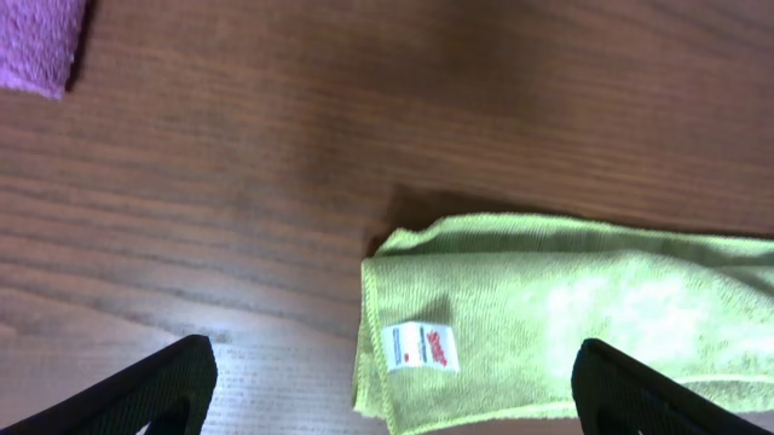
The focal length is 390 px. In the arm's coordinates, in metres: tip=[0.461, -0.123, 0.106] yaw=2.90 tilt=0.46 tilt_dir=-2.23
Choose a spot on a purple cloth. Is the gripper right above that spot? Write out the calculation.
Purple cloth: pixel (39, 22)
Going straight down, the gripper lands at: (346, 273)
Error right in the picture ≈ -0.126 m
Error up in the picture ≈ 0.108 m
Picture right, in the arm's axes = (cos(yaw), sin(yaw)) = (cos(2.90), sin(2.90)) = (-0.971, 0.239)
Picture up, in the arm's axes = (-sin(yaw), cos(yaw)) = (-0.239, -0.971)
Move = error right · picture right + error up · picture up = -0.126 · (-0.971, 0.239) + 0.108 · (-0.239, -0.971) = (0.097, -0.135) m
Goal = tip + move = (0.461, -0.123) + (0.097, -0.135) = (0.558, -0.258) m
Length of the move = √(0.097² + (-0.135)²) = 0.166 m
Lined up (within 0.02 m)? 0.166 ≥ 0.02, so no
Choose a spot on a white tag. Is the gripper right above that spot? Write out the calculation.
White tag: pixel (420, 346)
Going straight down, the gripper lands at: (346, 273)
Error right in the picture ≈ 0.032 m
Error up in the picture ≈ -0.031 m
Picture right, in the arm's axes = (cos(yaw), sin(yaw)) = (cos(2.90), sin(2.90)) = (-0.971, 0.239)
Picture up, in the arm's axes = (-sin(yaw), cos(yaw)) = (-0.239, -0.971)
Move = error right · picture right + error up · picture up = 0.032 · (-0.971, 0.239) + (-0.031) · (-0.239, -0.971) = (-0.024, 0.038) m
Goal = tip + move = (0.461, -0.123) + (-0.024, 0.038) = (0.437, -0.085) m
Length of the move = √((-0.024)² + 0.038²) = 0.045 m
Lined up (within 0.02 m)? 0.045 ≥ 0.02, so no
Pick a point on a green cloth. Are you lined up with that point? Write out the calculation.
Green cloth: pixel (536, 283)
Going straight down, the gripper lands at: (346, 273)
Error right in the picture ≈ 0.096 m
Error up in the picture ≈ -0.003 m
Picture right, in the arm's axes = (cos(yaw), sin(yaw)) = (cos(2.90), sin(2.90)) = (-0.971, 0.239)
Picture up, in the arm's axes = (-sin(yaw), cos(yaw)) = (-0.239, -0.971)
Move = error right · picture right + error up · picture up = 0.096 · (-0.971, 0.239) + (-0.003) · (-0.239, -0.971) = (-0.092, 0.026) m
Goal = tip + move = (0.461, -0.123) + (-0.092, 0.026) = (0.369, -0.097) m
Length of the move = √((-0.092)² + 0.026²) = 0.096 m
Lined up (within 0.02 m)? 0.096 ≥ 0.02, so no
